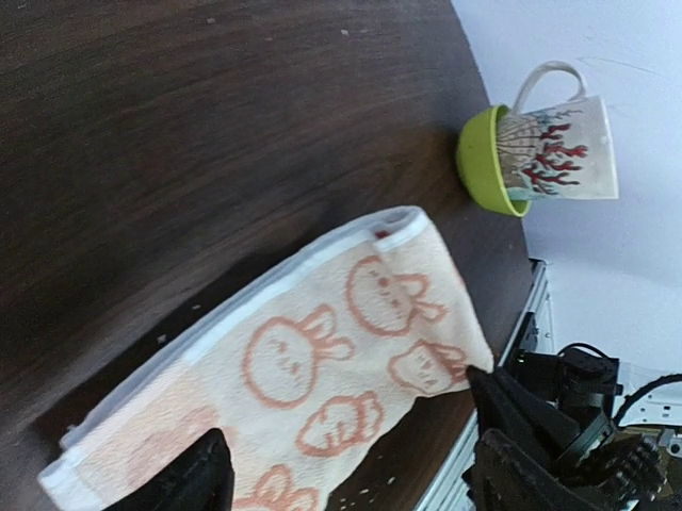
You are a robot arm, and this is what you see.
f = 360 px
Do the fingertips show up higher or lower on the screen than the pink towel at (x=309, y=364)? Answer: In the photo, the fingertips appear lower than the pink towel at (x=309, y=364).
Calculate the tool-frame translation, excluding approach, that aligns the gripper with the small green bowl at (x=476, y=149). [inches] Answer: It's 4.2 inches right and 2.4 inches up in the gripper's frame.
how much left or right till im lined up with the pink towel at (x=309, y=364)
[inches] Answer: My estimate is 0.9 inches left.
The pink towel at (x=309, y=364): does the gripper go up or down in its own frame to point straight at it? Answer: To aim directly at the pink towel at (x=309, y=364), the end effector must shift, in its own frame, down.
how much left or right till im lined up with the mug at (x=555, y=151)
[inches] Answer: My estimate is 6.4 inches right.
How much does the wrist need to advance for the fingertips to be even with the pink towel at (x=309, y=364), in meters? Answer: 0.081 meters ahead.
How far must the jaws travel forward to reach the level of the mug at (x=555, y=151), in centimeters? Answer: Approximately 20.4 centimeters.
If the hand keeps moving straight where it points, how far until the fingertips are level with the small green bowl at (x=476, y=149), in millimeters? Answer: 244 millimeters from the fingertips.
